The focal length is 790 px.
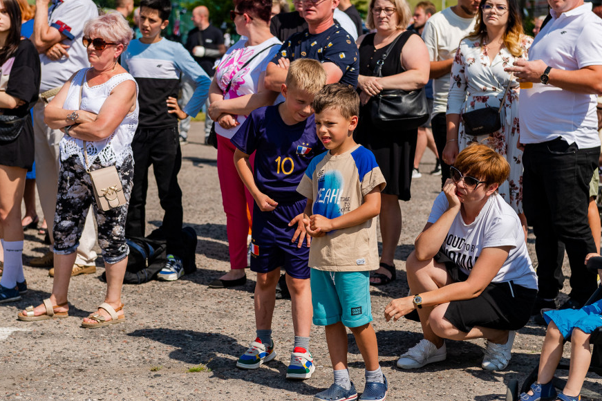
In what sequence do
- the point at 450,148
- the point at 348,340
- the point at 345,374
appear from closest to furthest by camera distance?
the point at 345,374 < the point at 348,340 < the point at 450,148

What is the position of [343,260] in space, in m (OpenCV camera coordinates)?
(0.20, 0.29, 3.83)

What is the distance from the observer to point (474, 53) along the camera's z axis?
5614 mm

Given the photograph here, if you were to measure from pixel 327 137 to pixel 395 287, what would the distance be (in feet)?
7.94

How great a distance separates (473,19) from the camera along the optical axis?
6561 mm

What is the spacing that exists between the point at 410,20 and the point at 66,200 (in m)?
2.86

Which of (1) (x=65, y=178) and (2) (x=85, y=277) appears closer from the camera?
(1) (x=65, y=178)

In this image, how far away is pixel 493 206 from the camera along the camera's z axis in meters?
4.31

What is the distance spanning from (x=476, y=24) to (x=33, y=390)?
150 inches

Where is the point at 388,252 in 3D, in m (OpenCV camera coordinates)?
(0.68, 0.41, 6.13)

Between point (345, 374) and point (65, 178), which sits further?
point (65, 178)

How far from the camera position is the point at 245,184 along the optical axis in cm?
439

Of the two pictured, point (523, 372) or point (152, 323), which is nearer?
point (523, 372)

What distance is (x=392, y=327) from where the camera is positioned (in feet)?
16.9

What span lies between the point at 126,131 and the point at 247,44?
122 centimetres

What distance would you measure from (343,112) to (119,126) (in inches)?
74.1

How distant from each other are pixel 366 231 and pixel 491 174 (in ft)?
2.66

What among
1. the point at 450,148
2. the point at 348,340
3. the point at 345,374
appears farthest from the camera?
the point at 450,148

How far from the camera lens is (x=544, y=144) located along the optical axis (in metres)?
4.96

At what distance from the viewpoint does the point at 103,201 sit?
4.95 m

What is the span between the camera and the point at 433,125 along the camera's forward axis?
21.9 ft

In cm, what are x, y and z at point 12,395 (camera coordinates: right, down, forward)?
(-147, 99, 400)

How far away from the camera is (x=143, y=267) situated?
6.20 meters
